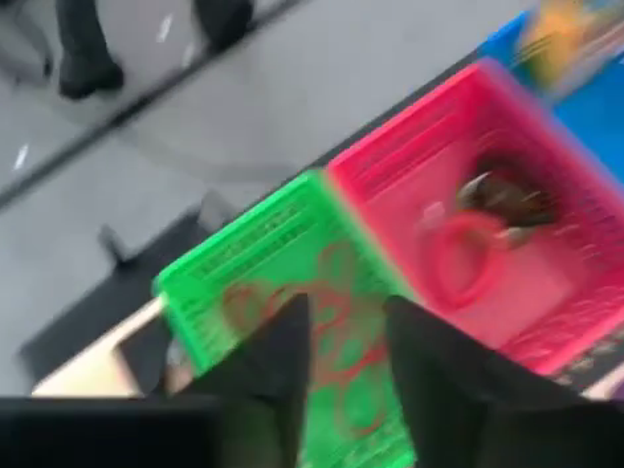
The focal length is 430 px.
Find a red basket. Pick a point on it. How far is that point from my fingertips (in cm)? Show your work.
Where the fingertips would meet: pixel (350, 317), depth ~ 11.0 cm
Red basket: pixel (600, 263), depth ~ 24.6 cm
Ahead = object depth - fingertip depth = 24.6 - 11.0 = 13.6 cm
Right of the fingertips ~ 15.7 cm
Down from the fingertips ~ -0.7 cm
Total distance = sqrt(ahead**2 + right**2 + down**2) = sqrt(13.6**2 + 15.7**2 + (-0.7)**2) = 20.8 cm
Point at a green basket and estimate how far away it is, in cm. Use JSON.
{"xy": [294, 244], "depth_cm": 28.8}
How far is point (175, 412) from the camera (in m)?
0.035
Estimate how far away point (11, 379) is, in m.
1.354
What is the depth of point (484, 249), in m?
0.268
